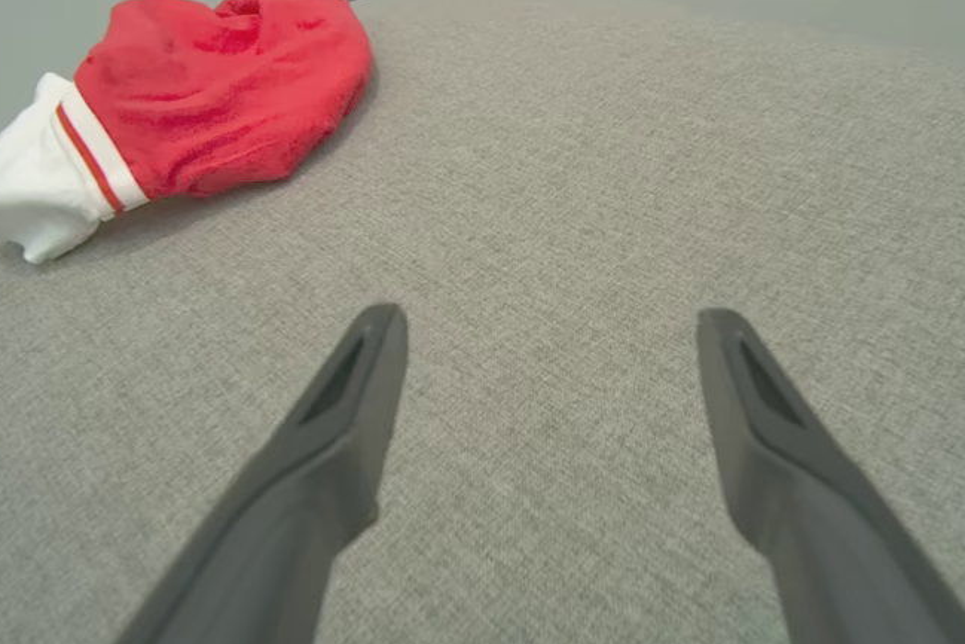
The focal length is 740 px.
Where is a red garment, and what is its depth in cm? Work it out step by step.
Pixel: (217, 88)
Edges: (84, 100), (364, 86)
Span in pixels = √((364 - 84)² + (100 - 86)²) = 280 px
True span ≈ 10.8 cm
Depth = focal length × true span / span in pixels = 740 × 10.8 / 280 = 28.5 cm
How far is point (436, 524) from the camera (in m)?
0.165
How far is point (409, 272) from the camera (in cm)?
23.5
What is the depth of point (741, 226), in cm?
22.3
